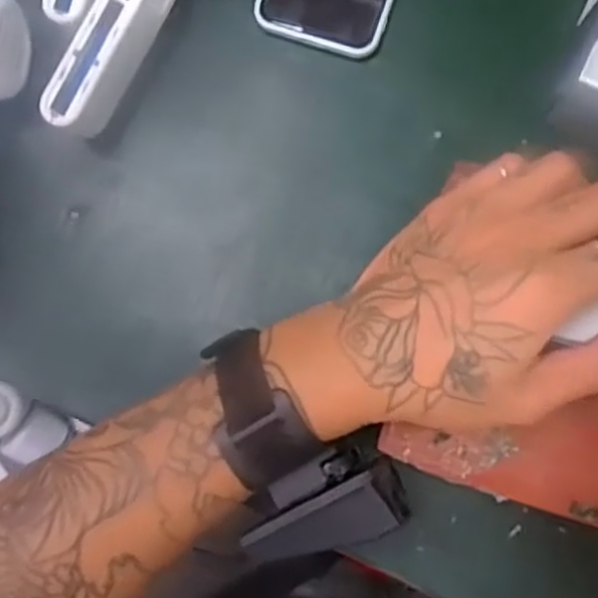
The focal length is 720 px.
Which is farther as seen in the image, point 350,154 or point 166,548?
point 350,154

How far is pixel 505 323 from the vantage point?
0.929 feet

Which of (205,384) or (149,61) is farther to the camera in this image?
(149,61)

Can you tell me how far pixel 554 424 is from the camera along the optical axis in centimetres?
33.8

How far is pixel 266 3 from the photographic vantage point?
0.382 m

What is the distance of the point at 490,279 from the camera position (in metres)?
0.286

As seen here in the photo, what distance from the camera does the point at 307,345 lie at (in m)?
0.316

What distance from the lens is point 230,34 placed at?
1.262ft

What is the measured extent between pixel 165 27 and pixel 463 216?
0.656 feet

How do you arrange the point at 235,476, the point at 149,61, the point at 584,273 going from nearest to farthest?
1. the point at 584,273
2. the point at 235,476
3. the point at 149,61

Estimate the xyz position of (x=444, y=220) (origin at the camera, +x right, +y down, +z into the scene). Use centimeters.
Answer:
(6.4, -3.5, 31.4)

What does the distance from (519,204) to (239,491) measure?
0.167 metres

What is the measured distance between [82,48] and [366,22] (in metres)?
0.151

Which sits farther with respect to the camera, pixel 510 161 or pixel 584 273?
pixel 510 161

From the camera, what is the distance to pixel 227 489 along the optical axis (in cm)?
31.8

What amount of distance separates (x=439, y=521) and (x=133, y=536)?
14.8 centimetres

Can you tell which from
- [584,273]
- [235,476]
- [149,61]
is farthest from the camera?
[149,61]

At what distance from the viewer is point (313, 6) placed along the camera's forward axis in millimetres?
381

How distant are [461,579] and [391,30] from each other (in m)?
0.283

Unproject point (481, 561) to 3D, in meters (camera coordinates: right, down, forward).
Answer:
(0.090, 0.123, 0.377)

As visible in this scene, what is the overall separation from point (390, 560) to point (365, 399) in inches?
4.25

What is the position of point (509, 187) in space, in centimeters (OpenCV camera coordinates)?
(9.3, -4.9, 31.1)

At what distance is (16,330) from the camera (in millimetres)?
397
